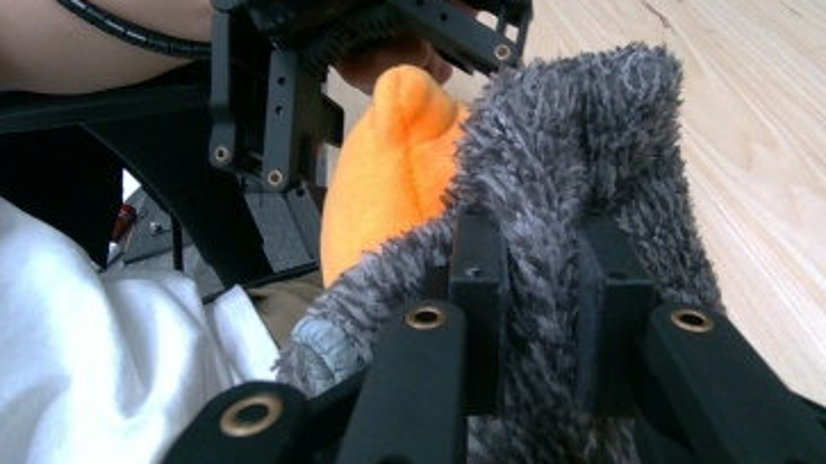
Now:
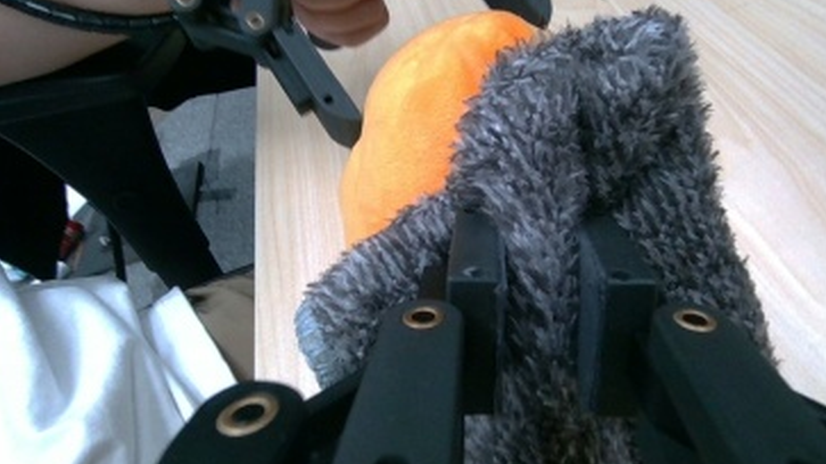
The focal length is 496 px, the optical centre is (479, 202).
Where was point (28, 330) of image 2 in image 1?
[114, 320]
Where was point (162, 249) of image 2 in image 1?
[221, 244]
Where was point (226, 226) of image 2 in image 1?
[268, 219]
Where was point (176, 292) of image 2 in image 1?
[238, 290]
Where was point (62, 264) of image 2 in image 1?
[114, 245]
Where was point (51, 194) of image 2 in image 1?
[109, 178]
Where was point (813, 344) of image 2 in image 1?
out of view
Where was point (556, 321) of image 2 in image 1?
moved
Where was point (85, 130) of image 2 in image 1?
[165, 131]
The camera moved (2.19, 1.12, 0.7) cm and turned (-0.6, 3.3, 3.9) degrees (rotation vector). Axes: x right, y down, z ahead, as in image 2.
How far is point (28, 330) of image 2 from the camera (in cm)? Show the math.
Same point in image 1: (114, 320)
Lens distortion: small
Corrected for the turn = (114, 320) rotated by (0.6, -3.3, -3.9) degrees = (78, 346)
Shift in x = 78 − 28 = 50 px
Pixels from centre = 78 − 479 = -401 px
Depth = (focal length × move right − pixels from centre × move ahead) / shift = (496 × 2.19 − (-401) × 0.7) / 50 = (1086.24 − (-280.7)) / 50 = 1366.94 / 50 = 27.3 cm
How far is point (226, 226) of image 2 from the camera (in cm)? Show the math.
Same point in image 1: (268, 219)
Lens distortion: small
Corrected for the turn = (268, 219) rotated by (0.6, -3.3, -3.9) degrees = (235, 230)
Shift in x = 235 − 226 = 9 px, too small to triangulate
Depth by eye ≈ 128.9 cm
